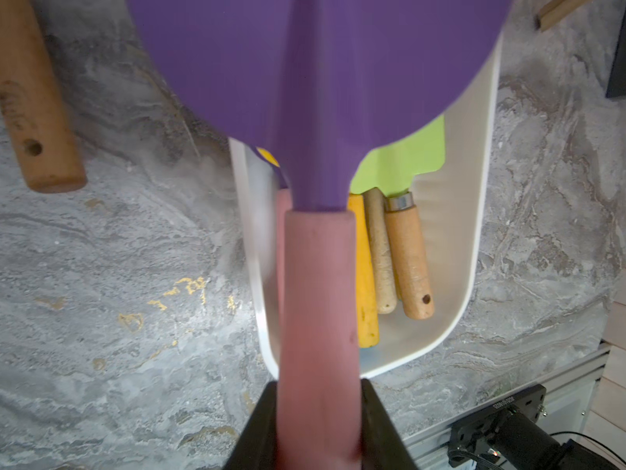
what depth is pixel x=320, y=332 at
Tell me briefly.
Measured from the camera, pixel x=320, y=332 is 6.3 cm away.

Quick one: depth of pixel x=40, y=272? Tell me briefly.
The camera is separated from pixel x=40, y=272 by 15.3 cm.

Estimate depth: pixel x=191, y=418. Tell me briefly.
Pixel x=191, y=418 has a depth from the camera of 20.8 cm.

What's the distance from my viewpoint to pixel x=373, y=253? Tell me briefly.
By my estimate, pixel x=373, y=253 is 19.4 cm from the camera.

